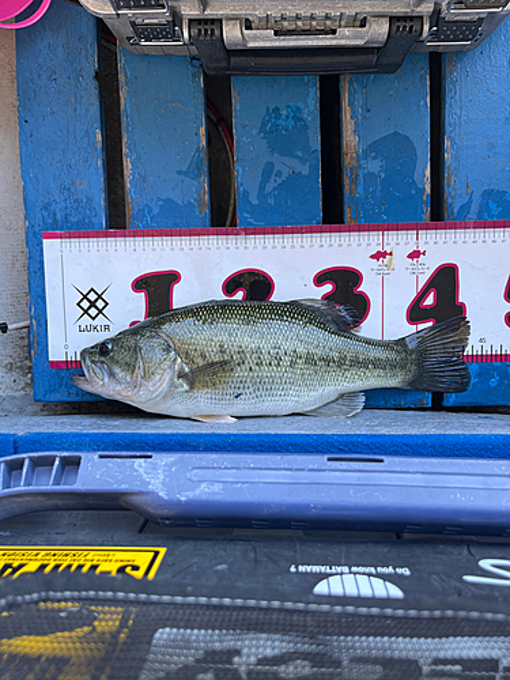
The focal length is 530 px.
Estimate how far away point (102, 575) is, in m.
0.387
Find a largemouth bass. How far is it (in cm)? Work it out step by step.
Pixel: (268, 361)
Opposite edges: (72, 377), (461, 358)
Size in the image = √((461 − 72)² + (377 − 358)²) = 389 px
Physical size ≈ 41.5 cm
Depth = focal length × physical size ÷ size in the image = 530 × 41.5 ÷ 389 = 56.5 cm
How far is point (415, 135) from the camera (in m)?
0.601
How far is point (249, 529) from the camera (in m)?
0.454
